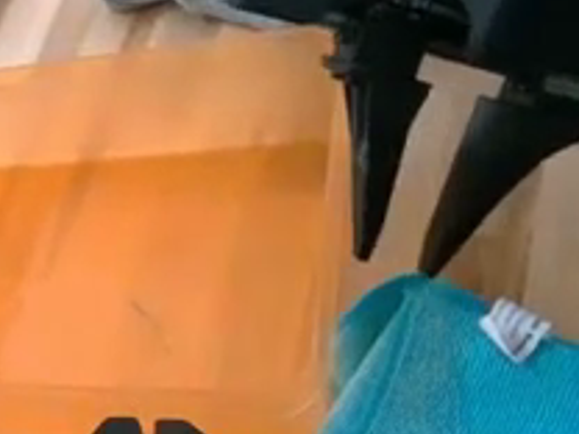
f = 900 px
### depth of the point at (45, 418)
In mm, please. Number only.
384

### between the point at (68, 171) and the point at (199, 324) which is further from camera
point at (68, 171)

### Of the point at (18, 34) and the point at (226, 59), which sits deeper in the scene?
point at (18, 34)

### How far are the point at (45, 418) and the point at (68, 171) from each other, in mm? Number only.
174

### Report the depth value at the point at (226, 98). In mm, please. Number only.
485

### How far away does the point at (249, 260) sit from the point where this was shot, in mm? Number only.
450

